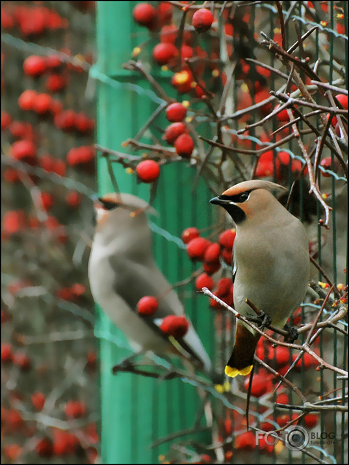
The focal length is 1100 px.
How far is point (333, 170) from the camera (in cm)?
114.5
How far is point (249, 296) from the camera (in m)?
0.992
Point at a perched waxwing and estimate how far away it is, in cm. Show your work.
Position in the image: (262, 262)
Opposite edges: (247, 373), (266, 182)
Size in the image = √((266 - 247)² + (373 - 182)²) = 192 px
Physical size ≈ 17.0 cm
Depth = focal length · physical size / size in the image = 1100 · 17.0 / 192 = 97.4 cm
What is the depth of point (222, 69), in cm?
137.6
